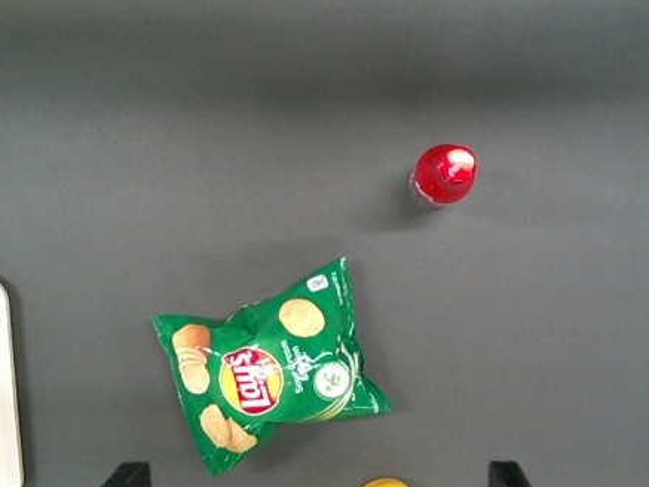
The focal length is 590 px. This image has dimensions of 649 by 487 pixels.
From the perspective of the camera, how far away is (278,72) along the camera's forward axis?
0.60m

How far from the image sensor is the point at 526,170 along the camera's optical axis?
23.39 inches

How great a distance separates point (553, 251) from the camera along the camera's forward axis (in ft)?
1.94

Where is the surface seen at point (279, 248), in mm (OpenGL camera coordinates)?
(-45, -6, -606)

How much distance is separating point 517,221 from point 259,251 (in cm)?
26.5

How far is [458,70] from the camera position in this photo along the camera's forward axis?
592 millimetres

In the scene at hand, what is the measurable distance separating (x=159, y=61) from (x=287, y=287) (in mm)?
257

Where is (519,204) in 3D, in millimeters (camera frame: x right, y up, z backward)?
(198, 40, -594)

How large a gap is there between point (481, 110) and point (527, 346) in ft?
0.81

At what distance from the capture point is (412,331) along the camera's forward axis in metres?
0.60

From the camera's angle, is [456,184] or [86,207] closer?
[456,184]

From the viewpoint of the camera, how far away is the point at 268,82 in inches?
23.63

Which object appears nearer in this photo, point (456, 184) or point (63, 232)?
point (456, 184)

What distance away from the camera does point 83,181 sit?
61.2 cm

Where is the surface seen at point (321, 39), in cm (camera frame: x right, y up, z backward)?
(-0.2, 20.2, -59.6)

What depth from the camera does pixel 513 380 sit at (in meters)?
0.60

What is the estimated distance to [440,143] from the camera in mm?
595

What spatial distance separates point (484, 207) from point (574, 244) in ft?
0.32

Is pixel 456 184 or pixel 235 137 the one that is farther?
pixel 235 137

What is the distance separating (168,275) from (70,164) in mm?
147

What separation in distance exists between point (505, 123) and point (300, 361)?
1.024ft
